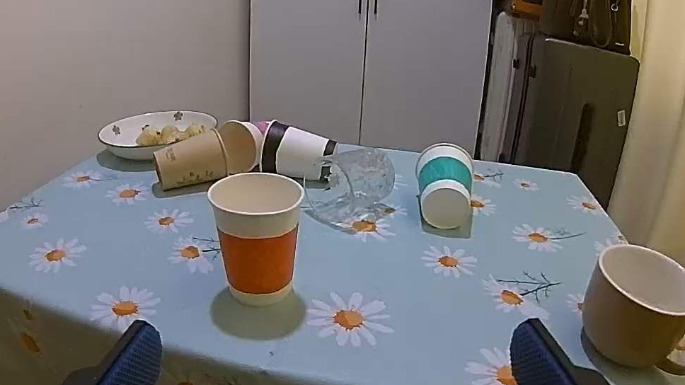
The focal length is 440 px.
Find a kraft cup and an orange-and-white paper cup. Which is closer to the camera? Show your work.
Kraft cup: pixel (198, 159), depth ≈ 53.1 cm
Orange-and-white paper cup: pixel (273, 226), depth ≈ 31.1 cm
Comparison: 31.1 < 53.1
Closer to the camera: orange-and-white paper cup
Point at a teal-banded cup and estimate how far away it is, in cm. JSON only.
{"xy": [442, 165], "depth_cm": 49.0}
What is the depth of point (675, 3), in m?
0.870
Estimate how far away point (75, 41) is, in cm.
84.6
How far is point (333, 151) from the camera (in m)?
0.561
